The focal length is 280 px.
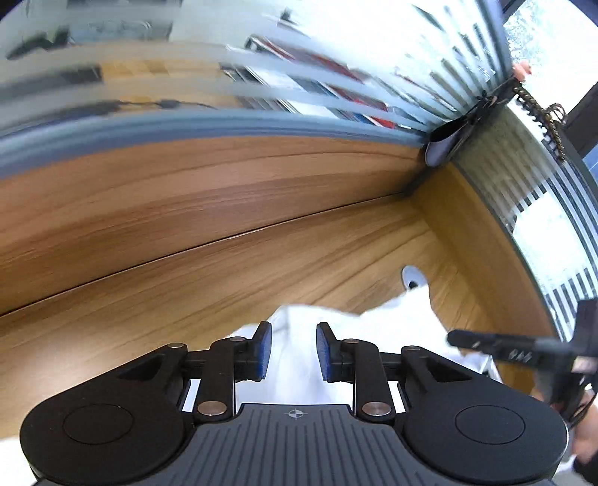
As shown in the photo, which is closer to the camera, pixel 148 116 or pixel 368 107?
pixel 148 116

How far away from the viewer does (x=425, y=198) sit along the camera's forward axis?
0.514m

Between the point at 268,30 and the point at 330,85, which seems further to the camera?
the point at 330,85

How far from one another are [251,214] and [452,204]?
1.370 ft

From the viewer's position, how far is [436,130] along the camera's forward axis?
328mm

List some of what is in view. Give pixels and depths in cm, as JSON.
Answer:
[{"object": "white garment", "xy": [392, 322], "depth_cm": 28.2}, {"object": "wooden desk", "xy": [224, 284], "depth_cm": 24.3}]

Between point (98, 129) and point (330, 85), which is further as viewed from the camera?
point (330, 85)

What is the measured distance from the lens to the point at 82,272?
0.172 m

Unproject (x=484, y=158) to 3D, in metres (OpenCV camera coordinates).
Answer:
(0.355, -0.193, 0.423)

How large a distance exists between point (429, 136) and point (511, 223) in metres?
0.256

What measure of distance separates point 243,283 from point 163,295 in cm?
7.4

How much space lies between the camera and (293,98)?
171mm

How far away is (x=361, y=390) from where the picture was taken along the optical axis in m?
0.069

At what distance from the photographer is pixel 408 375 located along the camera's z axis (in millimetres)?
80

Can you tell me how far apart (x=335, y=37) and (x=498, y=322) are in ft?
1.902

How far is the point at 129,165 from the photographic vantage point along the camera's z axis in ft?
0.433

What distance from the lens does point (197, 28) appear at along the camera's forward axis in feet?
0.312

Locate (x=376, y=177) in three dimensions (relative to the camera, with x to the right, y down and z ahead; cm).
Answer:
(10.7, -11.2, 36.3)
